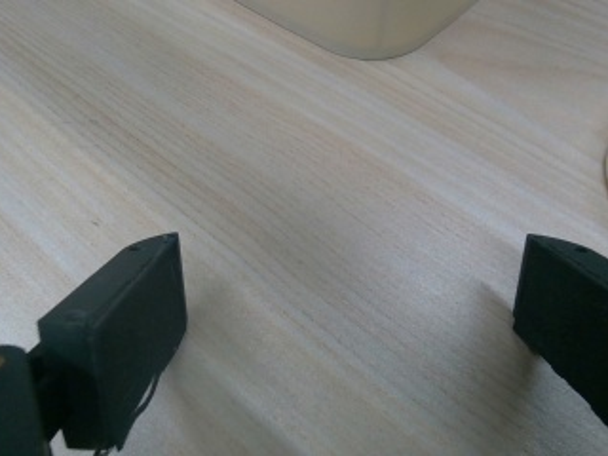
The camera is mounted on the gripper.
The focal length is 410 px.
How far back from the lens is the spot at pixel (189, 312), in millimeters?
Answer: 103 mm
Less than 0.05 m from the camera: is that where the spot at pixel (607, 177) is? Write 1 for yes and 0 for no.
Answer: 0
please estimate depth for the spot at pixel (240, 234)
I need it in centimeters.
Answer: 11.3 cm
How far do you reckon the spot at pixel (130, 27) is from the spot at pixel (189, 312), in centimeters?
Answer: 11.8 cm
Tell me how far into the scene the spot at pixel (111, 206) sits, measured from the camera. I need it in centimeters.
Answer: 11.9 cm
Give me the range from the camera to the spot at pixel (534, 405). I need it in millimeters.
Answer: 91 mm
